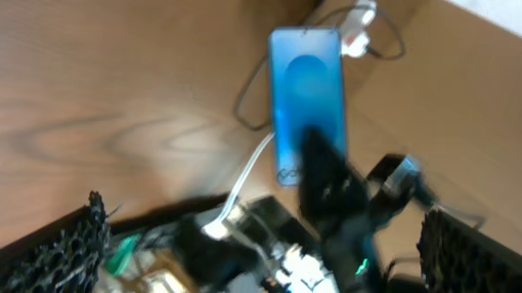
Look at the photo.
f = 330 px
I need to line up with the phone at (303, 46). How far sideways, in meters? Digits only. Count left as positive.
-0.036
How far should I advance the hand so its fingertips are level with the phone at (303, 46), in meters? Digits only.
0.252
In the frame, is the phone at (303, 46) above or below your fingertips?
above
